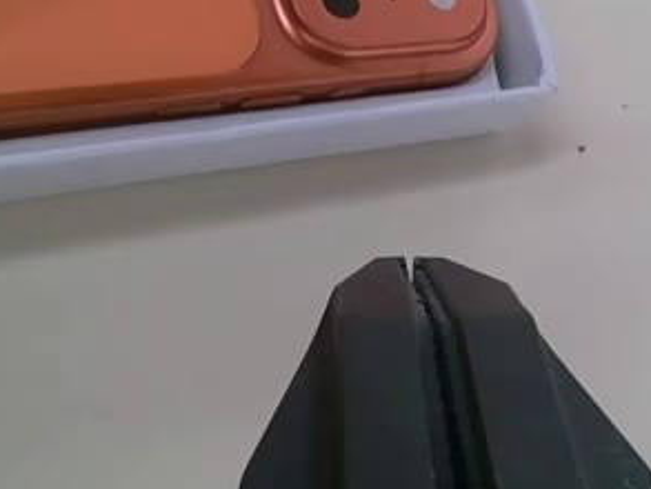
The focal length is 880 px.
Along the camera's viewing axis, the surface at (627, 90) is 211mm out.
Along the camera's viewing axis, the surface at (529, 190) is 192mm out.
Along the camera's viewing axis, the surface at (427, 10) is 167mm out.
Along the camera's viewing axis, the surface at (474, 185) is 188mm out.
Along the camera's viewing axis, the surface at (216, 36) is 151mm out.
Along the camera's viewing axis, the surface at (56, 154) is 142mm out.
